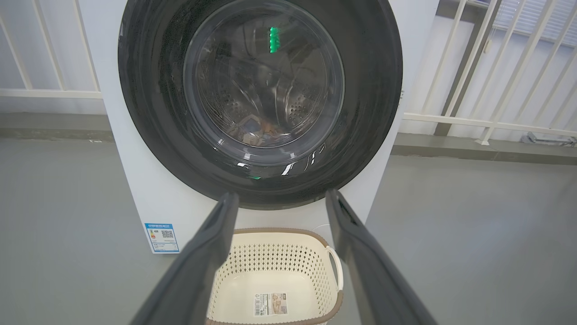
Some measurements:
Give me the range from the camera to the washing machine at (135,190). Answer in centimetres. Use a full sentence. The estimated depth of the washing machine at (135,190) from the camera is 46.8cm.
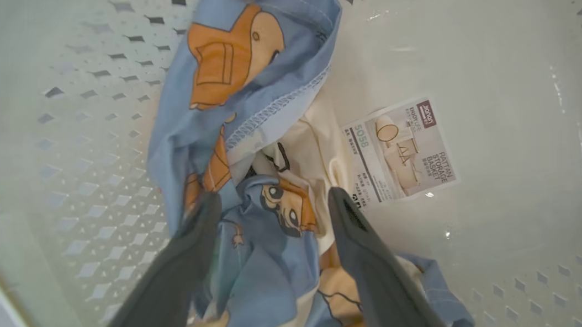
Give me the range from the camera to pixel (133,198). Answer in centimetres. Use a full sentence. The estimated depth of pixel (133,198) from the camera is 14.7cm.
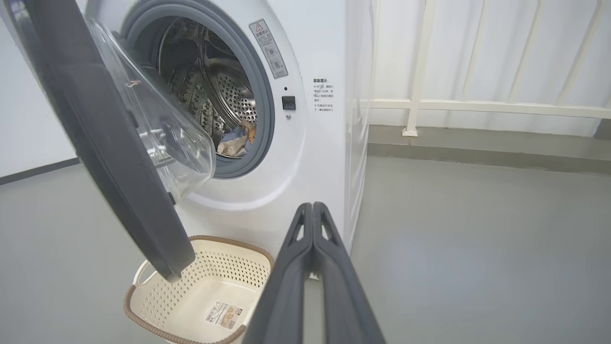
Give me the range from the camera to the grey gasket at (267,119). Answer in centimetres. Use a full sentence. The estimated depth of the grey gasket at (267,119) from the camera is 38.5cm.
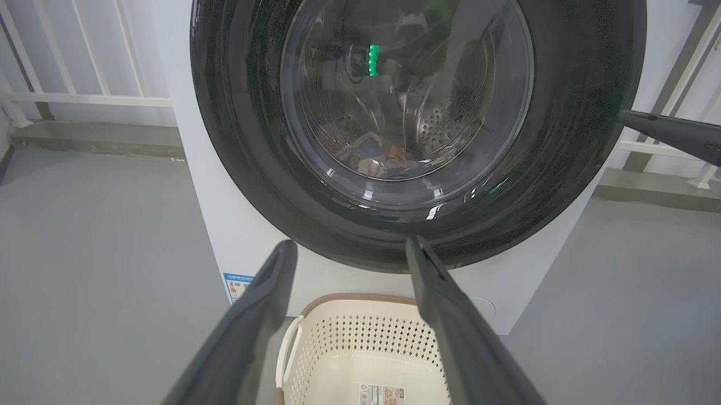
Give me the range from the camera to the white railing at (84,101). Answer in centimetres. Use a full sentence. The estimated depth of the white railing at (84,101) from the camera is 111.9cm.
